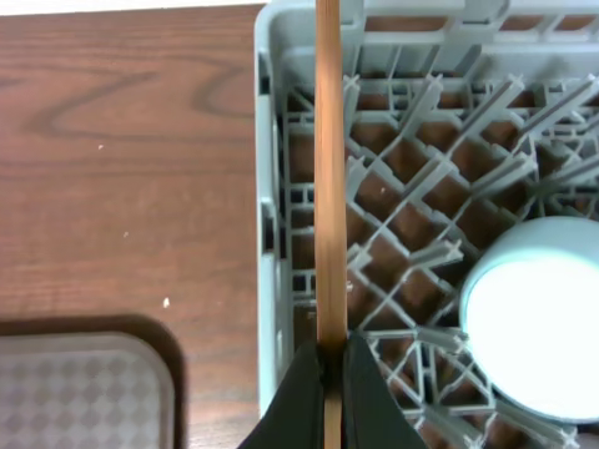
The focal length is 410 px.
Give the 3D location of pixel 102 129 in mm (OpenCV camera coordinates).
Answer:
(-165, -80, 346)

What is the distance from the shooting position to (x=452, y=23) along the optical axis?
0.270 m

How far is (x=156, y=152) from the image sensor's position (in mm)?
343

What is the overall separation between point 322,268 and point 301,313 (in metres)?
0.225

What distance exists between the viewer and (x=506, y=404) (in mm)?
276

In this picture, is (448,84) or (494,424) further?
(448,84)

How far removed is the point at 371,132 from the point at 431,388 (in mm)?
203

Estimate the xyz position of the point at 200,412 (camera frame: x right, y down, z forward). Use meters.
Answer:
(-0.073, 0.139, 0.303)

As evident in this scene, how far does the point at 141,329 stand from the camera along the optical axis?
31.5cm

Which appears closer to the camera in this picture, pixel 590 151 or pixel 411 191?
pixel 411 191

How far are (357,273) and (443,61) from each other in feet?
0.598

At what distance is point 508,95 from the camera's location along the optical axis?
0.859ft

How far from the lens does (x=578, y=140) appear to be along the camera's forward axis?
31.7cm

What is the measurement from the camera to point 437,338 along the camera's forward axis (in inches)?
9.87

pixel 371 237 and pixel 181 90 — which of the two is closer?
pixel 371 237

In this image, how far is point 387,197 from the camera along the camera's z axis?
330 millimetres

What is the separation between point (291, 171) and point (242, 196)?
0.045 meters

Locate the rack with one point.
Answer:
[276,149]
